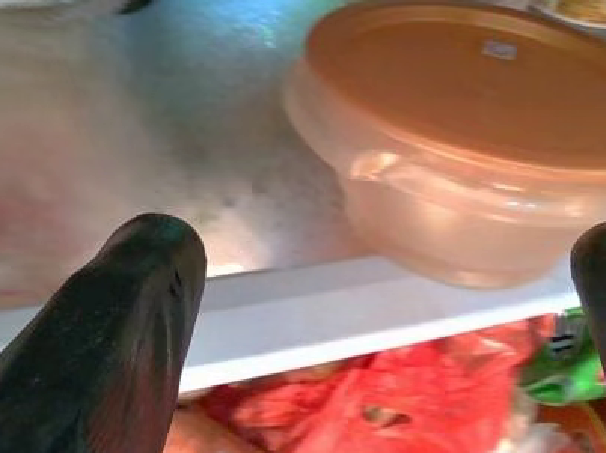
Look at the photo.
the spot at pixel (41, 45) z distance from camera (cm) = 29.9
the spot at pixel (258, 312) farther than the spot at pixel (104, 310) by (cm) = 12.4
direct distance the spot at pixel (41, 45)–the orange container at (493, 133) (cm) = 22.6
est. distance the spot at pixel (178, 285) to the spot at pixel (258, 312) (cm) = 10.7
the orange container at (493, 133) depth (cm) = 17.4
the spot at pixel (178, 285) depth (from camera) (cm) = 9.1
